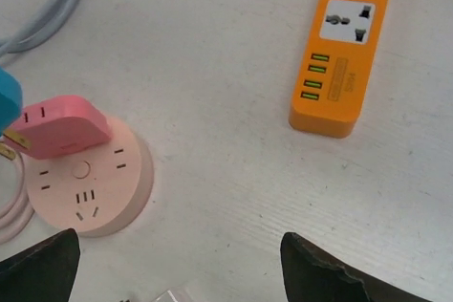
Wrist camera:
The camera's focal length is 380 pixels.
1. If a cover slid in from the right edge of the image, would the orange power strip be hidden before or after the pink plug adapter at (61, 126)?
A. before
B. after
A
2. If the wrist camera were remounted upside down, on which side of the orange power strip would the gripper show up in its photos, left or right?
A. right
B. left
A
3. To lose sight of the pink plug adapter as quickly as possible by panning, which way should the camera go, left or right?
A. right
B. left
A
